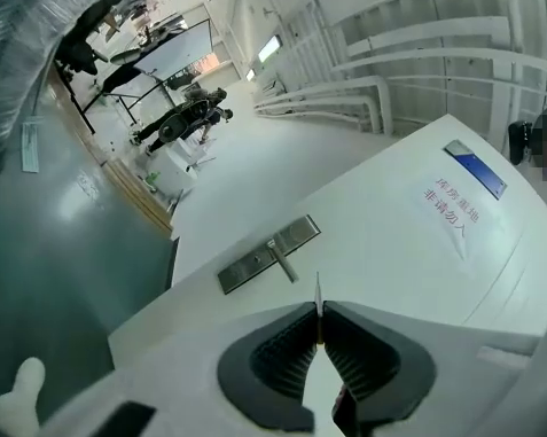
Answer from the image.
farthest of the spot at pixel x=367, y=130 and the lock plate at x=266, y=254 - The spot at pixel x=367, y=130.
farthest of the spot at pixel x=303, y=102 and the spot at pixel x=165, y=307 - The spot at pixel x=303, y=102.
